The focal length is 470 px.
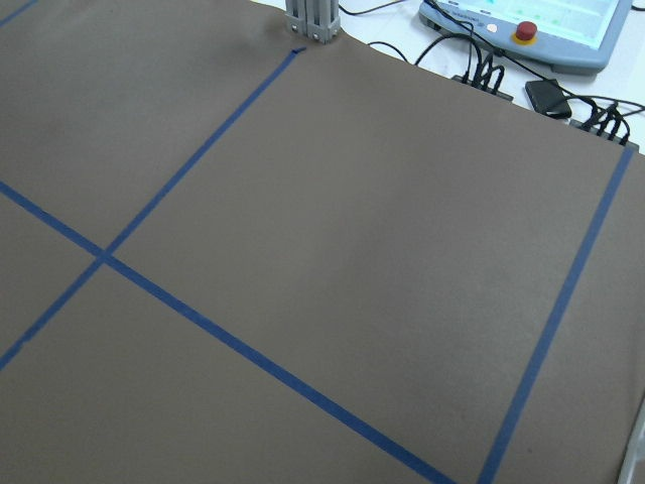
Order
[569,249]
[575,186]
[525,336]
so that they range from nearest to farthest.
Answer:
[525,336] < [569,249] < [575,186]

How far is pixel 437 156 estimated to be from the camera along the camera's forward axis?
50.8 centimetres

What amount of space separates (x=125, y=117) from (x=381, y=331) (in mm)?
391

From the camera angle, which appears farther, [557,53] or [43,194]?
[557,53]

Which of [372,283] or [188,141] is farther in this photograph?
[188,141]

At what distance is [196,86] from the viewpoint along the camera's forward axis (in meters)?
0.575

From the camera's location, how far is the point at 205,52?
1.981ft

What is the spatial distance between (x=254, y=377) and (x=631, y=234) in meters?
0.383

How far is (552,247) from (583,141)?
14.5 centimetres

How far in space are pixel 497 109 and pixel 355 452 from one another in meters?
0.401

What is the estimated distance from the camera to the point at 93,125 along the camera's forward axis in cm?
54.9

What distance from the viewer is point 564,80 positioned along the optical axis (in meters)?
0.690

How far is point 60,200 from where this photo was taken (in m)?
0.497

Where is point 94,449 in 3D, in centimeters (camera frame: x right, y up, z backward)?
(-18.5, -16.8, -37.4)

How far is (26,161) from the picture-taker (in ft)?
1.725

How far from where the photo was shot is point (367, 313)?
423 millimetres

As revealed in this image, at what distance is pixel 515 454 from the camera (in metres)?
0.362

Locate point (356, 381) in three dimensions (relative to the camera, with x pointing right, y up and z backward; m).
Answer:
(0.027, -0.119, -0.394)

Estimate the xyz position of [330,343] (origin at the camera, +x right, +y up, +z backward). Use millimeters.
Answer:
(6, -91, -411)

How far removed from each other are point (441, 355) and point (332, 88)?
339 mm

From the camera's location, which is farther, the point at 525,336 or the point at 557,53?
the point at 557,53

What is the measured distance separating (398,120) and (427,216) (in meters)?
0.132

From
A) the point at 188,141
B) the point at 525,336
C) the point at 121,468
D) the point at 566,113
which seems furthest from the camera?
the point at 566,113
